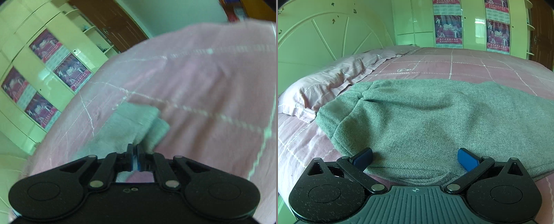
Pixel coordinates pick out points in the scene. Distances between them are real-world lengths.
Please determine how far apart the point at (65, 28) and the point at (154, 22) are. Say it as you would aloud.
one thousand six hundred thirty-three millimetres
Guess how far the bed near (207, 82) is from the lens. Say it as you would aloud.
one hundred sixty-nine millimetres
Depth to the point at (38, 108), please. Say it as you would aloud.
one thousand four hundred ninety-six millimetres
Compared with the point at (154, 22), is the point at (65, 28) farther from the camera? Reply YES or NO.
NO
depth of the point at (186, 140)
Say it as you would aloud.
one hundred forty-one millimetres
Find the depth of the point at (83, 17). Say it as you would aloud.
one thousand seven hundred twenty millimetres
distance camera the point at (221, 115)
Say it as you would aloud.
one hundred twenty-five millimetres
I want to know how far the point at (148, 73) is from the camera. Say it as you would aloud.
three hundred twenty millimetres
